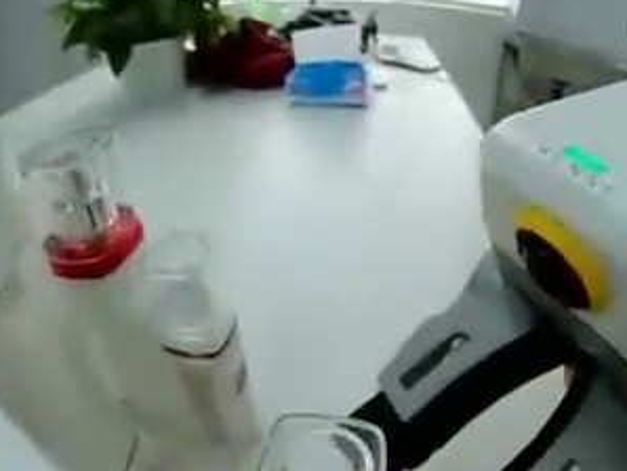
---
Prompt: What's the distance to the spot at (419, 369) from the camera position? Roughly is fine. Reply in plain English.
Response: The depth is 14 centimetres.

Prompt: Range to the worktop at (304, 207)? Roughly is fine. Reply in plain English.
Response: I'd say 43 centimetres.

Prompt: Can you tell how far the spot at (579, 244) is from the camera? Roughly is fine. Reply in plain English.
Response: Roughly 7 centimetres from the viewpoint.

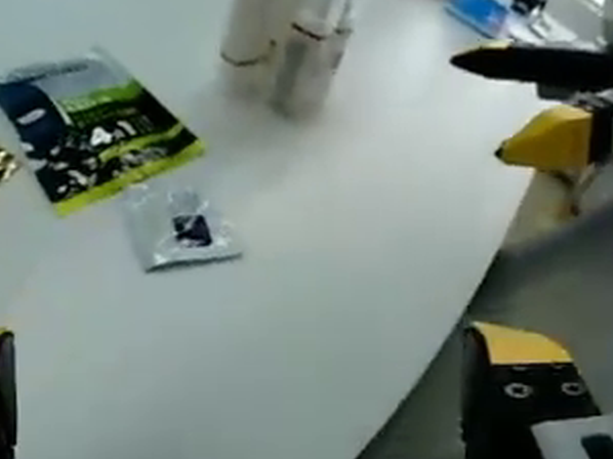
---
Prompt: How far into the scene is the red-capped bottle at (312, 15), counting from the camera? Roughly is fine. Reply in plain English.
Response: Maybe 29 centimetres.

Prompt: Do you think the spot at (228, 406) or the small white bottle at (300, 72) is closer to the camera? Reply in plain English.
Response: The spot at (228, 406), it seems.

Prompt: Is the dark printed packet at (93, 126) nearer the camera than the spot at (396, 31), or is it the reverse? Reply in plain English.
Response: The dark printed packet at (93, 126) is the nearer one.

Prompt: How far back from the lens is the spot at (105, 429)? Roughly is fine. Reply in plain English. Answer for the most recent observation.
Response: I'd estimate 17 centimetres.

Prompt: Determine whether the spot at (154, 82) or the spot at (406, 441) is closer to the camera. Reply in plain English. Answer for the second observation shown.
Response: The spot at (406, 441) is closer.

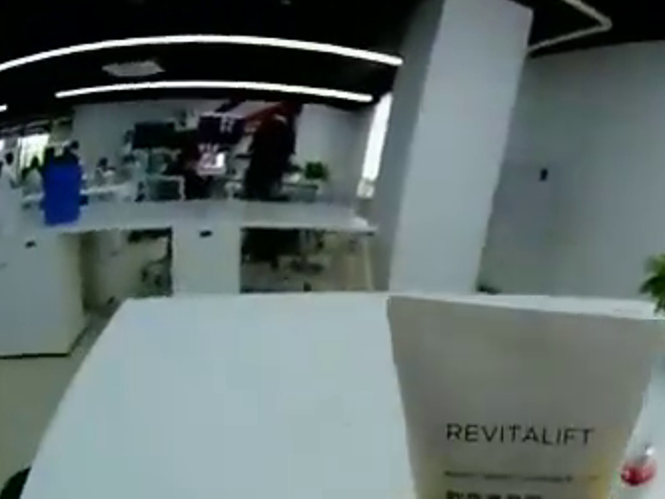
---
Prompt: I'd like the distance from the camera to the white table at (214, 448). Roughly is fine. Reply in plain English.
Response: Somewhere near 48 centimetres.

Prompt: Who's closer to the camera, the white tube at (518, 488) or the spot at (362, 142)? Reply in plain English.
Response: The white tube at (518, 488) is in front.

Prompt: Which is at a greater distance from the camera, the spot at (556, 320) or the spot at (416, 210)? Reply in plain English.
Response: Probably the spot at (416, 210).

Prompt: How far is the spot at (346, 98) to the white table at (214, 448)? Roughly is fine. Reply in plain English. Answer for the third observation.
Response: I'd say 580 centimetres.

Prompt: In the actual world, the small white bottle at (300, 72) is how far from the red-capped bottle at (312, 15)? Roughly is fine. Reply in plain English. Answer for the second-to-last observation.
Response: Around 5 centimetres, point to point.

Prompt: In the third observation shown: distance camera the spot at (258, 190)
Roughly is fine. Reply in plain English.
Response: Somewhere near 395 centimetres.

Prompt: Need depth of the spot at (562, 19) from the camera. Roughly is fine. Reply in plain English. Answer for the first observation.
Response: Its depth is about 169 centimetres.

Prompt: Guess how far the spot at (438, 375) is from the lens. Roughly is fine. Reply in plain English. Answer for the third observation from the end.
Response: 13 centimetres or so.

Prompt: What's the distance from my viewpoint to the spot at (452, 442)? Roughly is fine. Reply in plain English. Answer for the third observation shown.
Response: The camera is 8 centimetres from the spot at (452, 442).

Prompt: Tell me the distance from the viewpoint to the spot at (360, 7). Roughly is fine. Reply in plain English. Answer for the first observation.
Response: Its depth is about 188 centimetres.

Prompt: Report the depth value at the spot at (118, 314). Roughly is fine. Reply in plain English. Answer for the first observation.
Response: Approximately 16 centimetres.

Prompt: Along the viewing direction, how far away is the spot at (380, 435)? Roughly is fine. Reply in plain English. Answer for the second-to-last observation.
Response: Depth: 22 centimetres.

